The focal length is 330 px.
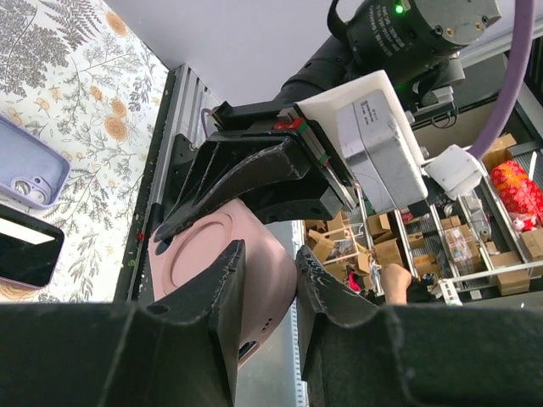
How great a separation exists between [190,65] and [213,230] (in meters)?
0.667

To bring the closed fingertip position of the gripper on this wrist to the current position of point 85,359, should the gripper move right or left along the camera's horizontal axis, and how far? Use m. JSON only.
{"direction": "left", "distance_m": 0.016}

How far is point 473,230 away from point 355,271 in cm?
146.3

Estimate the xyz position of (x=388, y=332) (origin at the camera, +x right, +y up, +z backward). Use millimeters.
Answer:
(13, -14, -36)

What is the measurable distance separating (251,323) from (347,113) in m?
0.098

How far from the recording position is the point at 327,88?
213 mm

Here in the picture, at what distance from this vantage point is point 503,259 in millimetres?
3289

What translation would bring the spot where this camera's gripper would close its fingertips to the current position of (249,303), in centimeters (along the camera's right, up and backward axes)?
(-0.7, -1.8, 2.1)

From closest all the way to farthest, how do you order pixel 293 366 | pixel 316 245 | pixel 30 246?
pixel 30 246 < pixel 293 366 < pixel 316 245

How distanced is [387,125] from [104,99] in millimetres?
495

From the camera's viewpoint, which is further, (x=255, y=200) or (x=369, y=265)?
(x=369, y=265)

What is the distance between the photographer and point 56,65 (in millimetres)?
440

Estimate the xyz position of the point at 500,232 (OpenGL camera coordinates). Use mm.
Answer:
(2373, -273, -3416)

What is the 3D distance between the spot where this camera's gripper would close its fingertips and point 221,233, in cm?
4.9

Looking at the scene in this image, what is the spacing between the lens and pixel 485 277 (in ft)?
10.882

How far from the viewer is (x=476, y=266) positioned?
3.378m

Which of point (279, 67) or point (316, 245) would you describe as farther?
point (316, 245)

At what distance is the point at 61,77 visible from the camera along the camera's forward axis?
0.442 meters

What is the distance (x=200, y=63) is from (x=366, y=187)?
719 mm

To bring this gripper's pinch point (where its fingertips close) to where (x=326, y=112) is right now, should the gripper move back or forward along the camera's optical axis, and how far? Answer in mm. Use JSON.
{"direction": "forward", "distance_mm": 19}

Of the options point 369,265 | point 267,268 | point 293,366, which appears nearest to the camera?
point 267,268

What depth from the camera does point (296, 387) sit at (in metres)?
0.739

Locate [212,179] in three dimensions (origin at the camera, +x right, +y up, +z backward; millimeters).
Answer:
(-41, 19, -227)

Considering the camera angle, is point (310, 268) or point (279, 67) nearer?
point (310, 268)

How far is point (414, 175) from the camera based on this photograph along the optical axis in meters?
0.134

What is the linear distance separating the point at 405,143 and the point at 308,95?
10.0 cm

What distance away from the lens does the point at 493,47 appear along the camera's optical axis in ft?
2.404
